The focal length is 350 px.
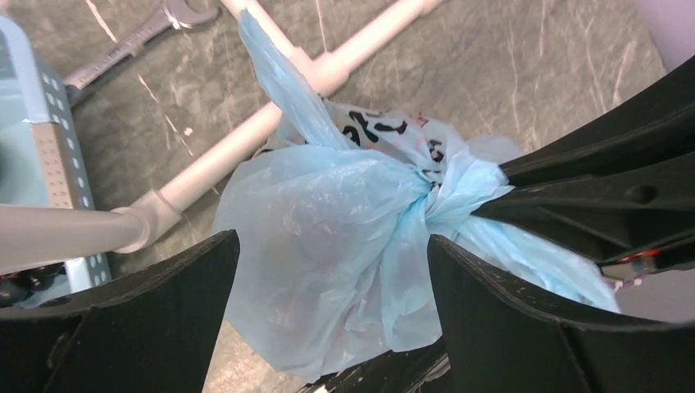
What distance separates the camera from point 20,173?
0.267 metres

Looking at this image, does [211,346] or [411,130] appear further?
[411,130]

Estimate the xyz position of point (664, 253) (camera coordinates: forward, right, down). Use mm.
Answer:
(170, 155, 27)

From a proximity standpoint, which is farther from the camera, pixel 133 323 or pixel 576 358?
pixel 133 323

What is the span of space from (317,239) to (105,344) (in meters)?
0.118

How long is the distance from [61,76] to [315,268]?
0.278m

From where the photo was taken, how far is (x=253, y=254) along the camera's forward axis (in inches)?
7.60

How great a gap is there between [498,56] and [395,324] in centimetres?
35.5

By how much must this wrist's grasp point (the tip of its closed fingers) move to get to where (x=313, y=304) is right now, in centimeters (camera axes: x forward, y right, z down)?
(4.0, -1.2, 3.9)

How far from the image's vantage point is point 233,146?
301 mm

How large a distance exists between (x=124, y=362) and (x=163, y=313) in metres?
0.016

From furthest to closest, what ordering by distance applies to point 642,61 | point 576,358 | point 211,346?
point 642,61
point 211,346
point 576,358

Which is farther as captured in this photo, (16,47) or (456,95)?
(456,95)

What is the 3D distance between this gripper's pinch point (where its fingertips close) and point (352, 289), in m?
0.051

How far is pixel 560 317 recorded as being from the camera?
6.6 cm

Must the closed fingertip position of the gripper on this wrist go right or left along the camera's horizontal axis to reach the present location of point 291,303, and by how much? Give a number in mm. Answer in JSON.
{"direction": "left", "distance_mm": 24}

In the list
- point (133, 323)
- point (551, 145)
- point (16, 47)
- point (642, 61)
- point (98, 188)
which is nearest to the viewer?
point (133, 323)

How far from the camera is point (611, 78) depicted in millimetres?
464

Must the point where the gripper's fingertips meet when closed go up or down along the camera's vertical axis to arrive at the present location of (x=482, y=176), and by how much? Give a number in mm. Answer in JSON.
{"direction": "up", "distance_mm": 29}

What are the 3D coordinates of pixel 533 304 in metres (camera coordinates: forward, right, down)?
(0.076, 0.040, 0.023)

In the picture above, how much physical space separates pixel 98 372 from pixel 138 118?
28.9cm

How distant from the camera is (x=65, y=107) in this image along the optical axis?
26.8 cm

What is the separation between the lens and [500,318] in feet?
0.261

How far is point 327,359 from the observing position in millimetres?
208

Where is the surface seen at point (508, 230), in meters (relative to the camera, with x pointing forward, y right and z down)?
(0.189, 0.087, 0.017)

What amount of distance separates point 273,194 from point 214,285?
2.84 inches

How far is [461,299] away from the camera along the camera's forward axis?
105 millimetres
